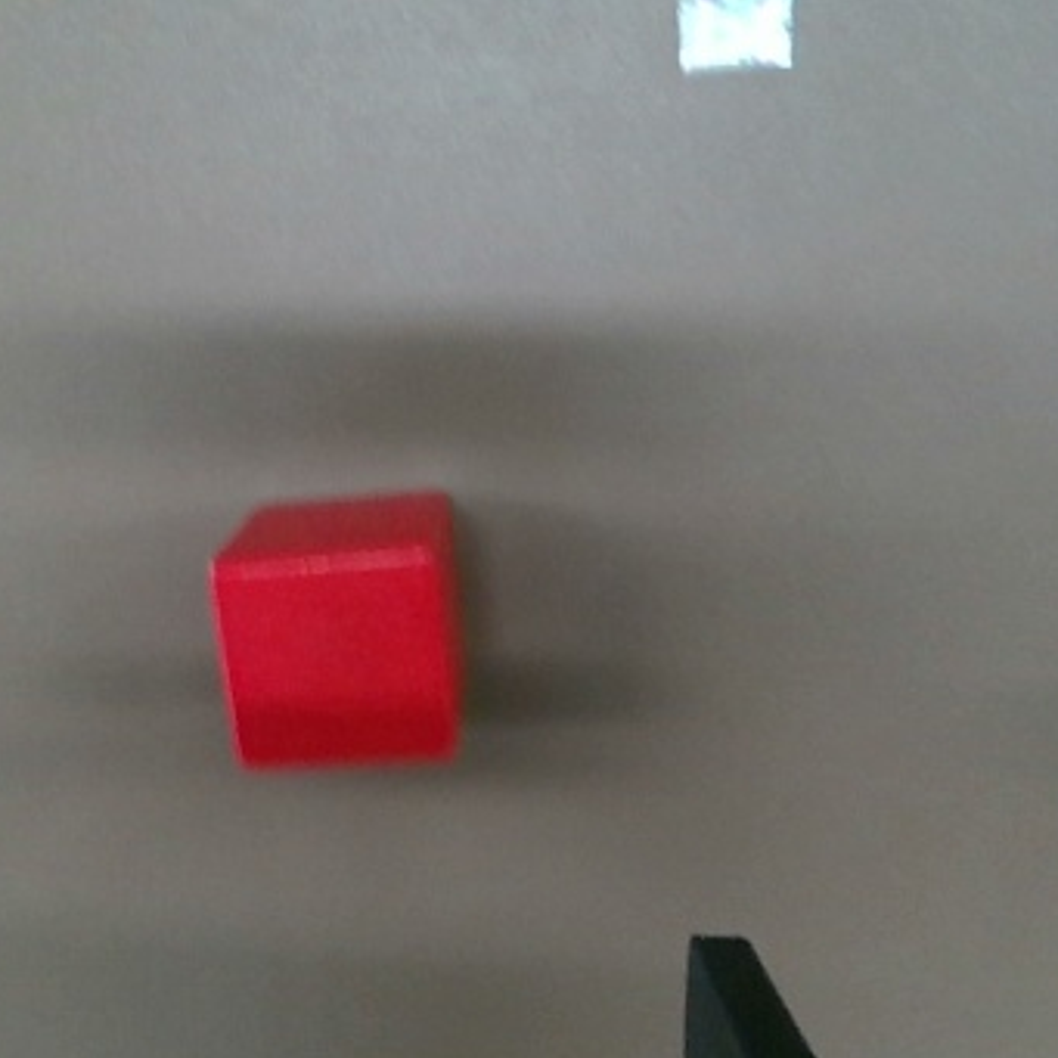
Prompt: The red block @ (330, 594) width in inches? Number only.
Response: 1.9

